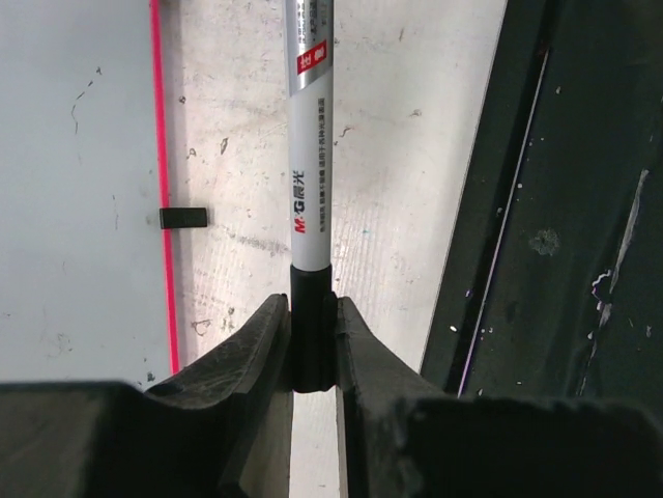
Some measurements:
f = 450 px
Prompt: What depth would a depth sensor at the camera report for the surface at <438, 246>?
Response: 27.1 cm

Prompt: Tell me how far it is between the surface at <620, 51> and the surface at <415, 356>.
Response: 20.9 cm

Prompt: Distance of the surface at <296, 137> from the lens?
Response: 9.6 cm

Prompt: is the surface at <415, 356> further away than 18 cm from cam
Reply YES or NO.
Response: YES

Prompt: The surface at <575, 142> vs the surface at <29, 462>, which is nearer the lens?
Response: the surface at <29, 462>

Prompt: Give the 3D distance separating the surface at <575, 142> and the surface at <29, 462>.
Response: 28.6 cm

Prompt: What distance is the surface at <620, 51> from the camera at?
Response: 25.0 cm

